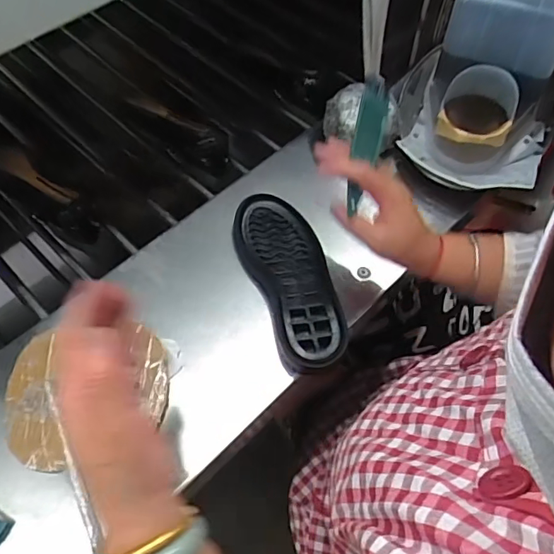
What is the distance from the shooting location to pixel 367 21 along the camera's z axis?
0.710 m

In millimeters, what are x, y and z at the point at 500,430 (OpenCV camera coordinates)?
(116, 80, 261)

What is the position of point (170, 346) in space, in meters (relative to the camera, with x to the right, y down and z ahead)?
(-0.112, 0.072, 0.522)

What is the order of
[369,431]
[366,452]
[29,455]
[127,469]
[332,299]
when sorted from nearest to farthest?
1. [127,469]
2. [366,452]
3. [369,431]
4. [29,455]
5. [332,299]

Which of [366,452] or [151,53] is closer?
[366,452]

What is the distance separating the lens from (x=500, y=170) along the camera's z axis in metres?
0.642

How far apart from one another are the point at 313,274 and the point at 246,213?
4.60 inches

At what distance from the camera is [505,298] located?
0.482 metres

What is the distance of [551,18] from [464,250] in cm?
31.2

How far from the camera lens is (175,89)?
3.152 feet

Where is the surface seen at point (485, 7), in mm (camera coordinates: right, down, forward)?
(248, -320, 595)

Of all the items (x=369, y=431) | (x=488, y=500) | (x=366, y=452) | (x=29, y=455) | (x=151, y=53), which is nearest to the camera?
(x=488, y=500)

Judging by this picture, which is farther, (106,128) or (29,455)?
(106,128)

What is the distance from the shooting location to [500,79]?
628 millimetres

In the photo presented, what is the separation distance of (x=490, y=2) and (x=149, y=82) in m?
0.606

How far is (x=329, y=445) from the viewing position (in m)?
0.617

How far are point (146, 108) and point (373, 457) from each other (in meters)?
0.578

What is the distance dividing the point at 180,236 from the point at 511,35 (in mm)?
466

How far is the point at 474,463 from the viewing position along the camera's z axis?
0.263m

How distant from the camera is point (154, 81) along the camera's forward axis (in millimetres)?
932

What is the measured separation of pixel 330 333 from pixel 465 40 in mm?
411

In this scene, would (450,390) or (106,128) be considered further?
(106,128)

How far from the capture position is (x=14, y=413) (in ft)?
1.598
